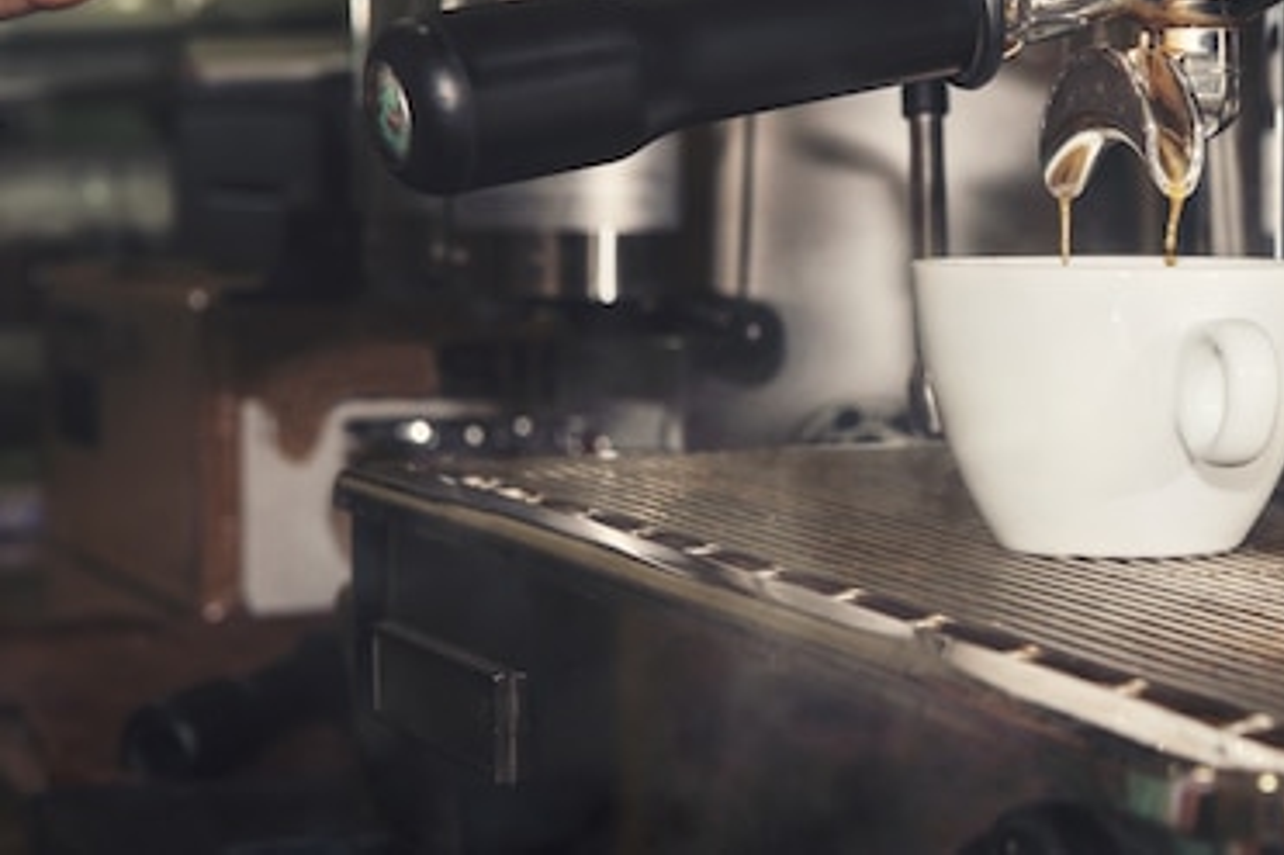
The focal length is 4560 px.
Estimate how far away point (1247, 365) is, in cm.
87.2
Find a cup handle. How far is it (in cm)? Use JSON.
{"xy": [1226, 392], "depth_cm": 87.7}
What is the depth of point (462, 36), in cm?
79.5
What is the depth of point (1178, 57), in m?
0.89
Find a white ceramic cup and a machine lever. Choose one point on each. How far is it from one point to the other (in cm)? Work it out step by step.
White ceramic cup: at (1123, 392), depth ≈ 87.7 cm
Machine lever: at (666, 60), depth ≈ 81.6 cm
Difference in the image plane ≈ 10.3 cm
Depth difference = 87.7 - 81.6 = 6.1 cm
Straight-line distance = sqrt(difference in the image plane^2 + depth difference^2) = sqrt(10.3^2 + 6.1^2) = 12.0 cm
